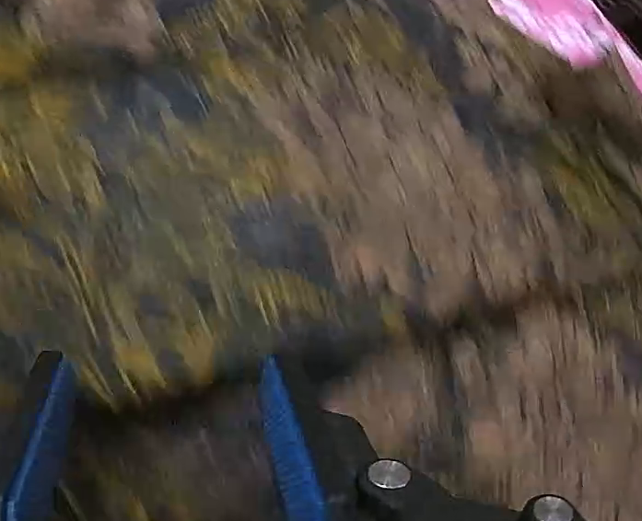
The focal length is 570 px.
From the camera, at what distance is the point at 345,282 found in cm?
17.9

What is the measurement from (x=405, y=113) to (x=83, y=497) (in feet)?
0.687

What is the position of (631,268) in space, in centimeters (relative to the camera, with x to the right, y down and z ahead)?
(18.0, 0.7, 29.0)

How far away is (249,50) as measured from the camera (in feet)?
0.738

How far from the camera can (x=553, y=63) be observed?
1.186 feet

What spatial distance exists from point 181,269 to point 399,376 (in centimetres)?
7.3

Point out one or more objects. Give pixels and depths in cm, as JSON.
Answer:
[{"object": "brown-and-yellow patterned garment", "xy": [262, 175], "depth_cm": 18.8}]

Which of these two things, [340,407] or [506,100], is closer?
[340,407]

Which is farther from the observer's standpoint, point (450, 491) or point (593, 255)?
point (593, 255)

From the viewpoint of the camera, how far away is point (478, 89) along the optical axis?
0.982 feet

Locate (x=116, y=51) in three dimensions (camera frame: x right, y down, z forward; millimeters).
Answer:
(-77, -82, 199)

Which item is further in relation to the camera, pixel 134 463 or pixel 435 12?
pixel 435 12

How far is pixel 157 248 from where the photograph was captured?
5.95 inches

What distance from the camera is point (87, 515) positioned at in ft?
0.349

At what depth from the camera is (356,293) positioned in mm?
179

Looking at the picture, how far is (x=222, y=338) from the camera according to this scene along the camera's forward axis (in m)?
0.142

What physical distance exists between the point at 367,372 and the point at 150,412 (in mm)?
68
